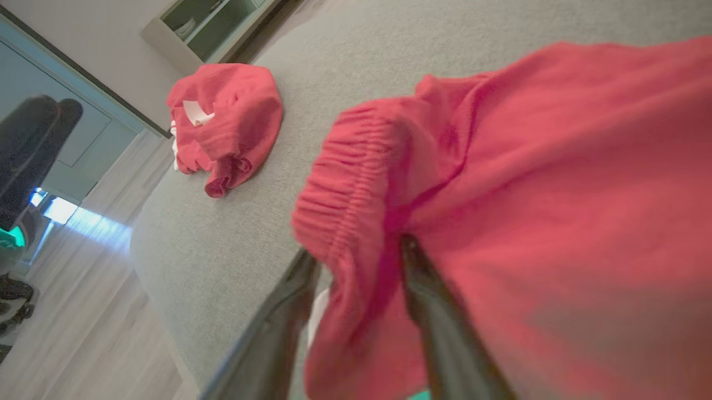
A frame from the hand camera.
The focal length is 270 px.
The surface at <260, 121> nearer to the lens than the surface at <201, 91>? True or false?
=> True.
Need the closer of the surface at <206, 100> and the surface at <273, 183> to the camera.
=> The surface at <273, 183>.
What's the z-distance of the surface at <152, 214> from the camera in metres?
=> Approx. 0.360m.
Camera distance of the surface at <301, 40> in metres?
=> Approx. 0.372m.
Now find how far the surface at <201, 91> is from the surface at <301, 40>. I need it in metres.
=> Approx. 0.151m.
